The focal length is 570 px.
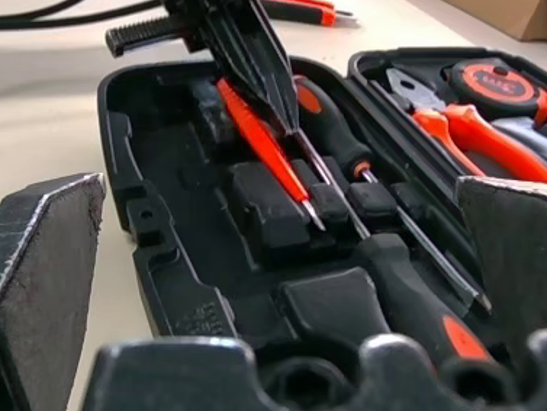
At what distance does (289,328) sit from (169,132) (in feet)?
0.435

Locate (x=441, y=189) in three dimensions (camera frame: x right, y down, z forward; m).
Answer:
(0.076, -0.007, 0.263)

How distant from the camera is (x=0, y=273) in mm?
62

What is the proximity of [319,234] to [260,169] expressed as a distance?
1.68 inches

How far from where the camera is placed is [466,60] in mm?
399

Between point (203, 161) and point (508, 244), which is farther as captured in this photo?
point (203, 161)

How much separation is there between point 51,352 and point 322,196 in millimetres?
190

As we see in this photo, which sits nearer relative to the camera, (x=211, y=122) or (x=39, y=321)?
(x=39, y=321)

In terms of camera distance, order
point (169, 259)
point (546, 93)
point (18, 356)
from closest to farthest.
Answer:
point (18, 356), point (169, 259), point (546, 93)

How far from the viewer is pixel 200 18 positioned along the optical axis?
27.9cm

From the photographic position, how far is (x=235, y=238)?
0.249 m

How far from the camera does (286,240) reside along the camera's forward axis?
9.28 inches

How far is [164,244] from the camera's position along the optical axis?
8.26 inches

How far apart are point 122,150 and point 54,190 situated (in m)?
0.168

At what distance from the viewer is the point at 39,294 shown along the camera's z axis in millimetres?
69

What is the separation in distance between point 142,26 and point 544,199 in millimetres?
240

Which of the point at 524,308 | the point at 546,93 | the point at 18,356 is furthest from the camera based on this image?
the point at 546,93

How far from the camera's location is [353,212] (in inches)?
9.95

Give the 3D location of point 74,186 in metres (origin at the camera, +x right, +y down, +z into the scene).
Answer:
(-0.031, -0.003, 0.087)

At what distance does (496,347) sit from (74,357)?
178 millimetres

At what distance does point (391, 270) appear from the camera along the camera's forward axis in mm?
224

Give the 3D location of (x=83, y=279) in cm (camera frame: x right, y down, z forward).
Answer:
(-3.0, 1.2, 8.9)

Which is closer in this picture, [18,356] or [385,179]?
[18,356]
